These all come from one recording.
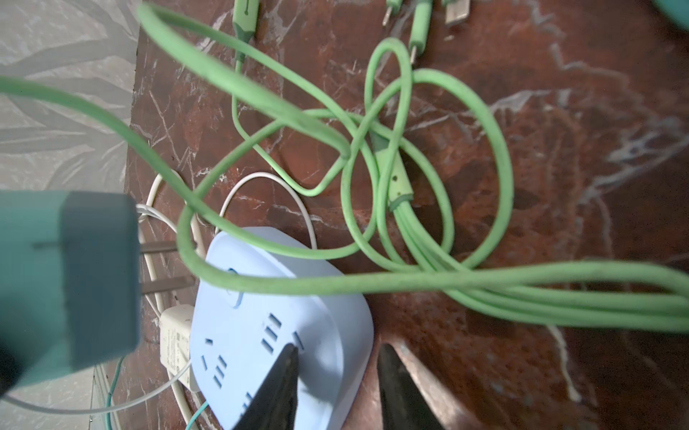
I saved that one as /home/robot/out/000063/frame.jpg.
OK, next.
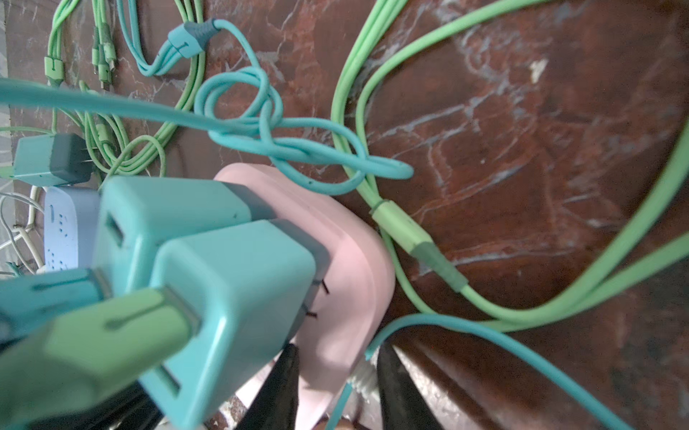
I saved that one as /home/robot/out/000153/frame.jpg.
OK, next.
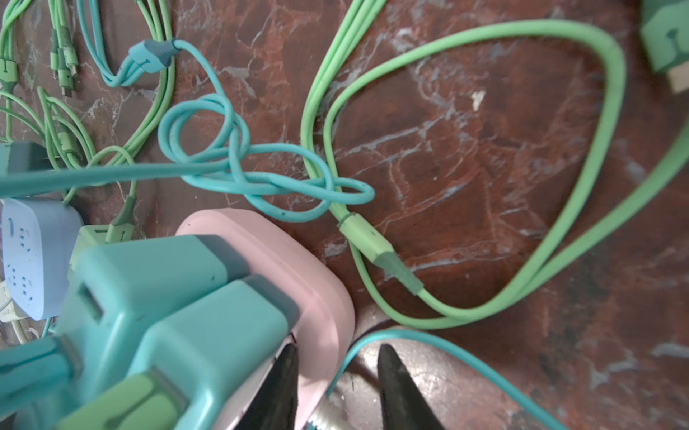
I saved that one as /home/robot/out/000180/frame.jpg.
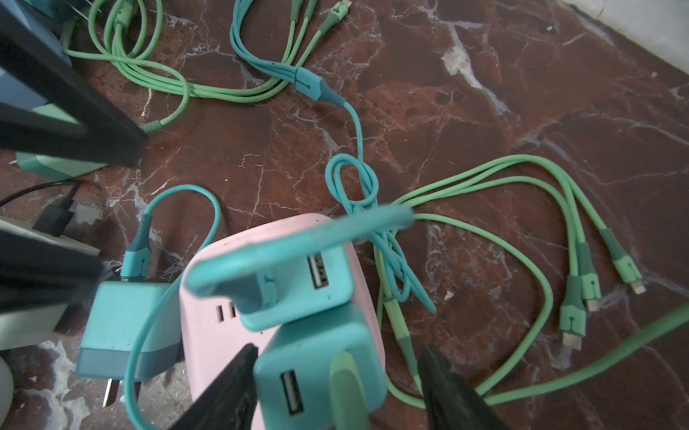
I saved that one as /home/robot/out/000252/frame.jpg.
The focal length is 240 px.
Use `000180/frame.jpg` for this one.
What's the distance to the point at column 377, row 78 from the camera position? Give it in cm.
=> 10.8
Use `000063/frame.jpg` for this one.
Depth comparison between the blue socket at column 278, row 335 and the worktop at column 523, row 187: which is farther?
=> blue socket
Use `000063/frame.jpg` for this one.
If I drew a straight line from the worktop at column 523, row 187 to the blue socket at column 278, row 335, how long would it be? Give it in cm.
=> 10.4
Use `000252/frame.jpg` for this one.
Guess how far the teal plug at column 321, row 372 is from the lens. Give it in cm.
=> 7.6
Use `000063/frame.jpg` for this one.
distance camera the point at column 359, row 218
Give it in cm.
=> 11.7
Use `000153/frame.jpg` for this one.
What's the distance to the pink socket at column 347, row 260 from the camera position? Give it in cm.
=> 8.5
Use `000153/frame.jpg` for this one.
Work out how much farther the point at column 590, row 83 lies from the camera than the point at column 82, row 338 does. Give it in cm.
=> 3.4
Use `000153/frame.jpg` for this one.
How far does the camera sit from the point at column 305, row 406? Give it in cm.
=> 9.5
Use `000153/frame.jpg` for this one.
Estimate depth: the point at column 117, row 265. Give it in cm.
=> 6.5
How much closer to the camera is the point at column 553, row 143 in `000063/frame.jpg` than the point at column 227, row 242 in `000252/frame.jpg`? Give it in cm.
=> 5.9
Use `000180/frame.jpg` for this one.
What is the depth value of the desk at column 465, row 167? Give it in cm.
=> 9.6
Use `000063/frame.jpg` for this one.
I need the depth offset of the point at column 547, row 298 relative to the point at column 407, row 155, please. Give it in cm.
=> -3.2
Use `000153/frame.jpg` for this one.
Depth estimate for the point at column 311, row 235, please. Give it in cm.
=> 8.7
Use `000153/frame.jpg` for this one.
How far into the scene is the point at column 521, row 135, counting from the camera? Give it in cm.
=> 8.4
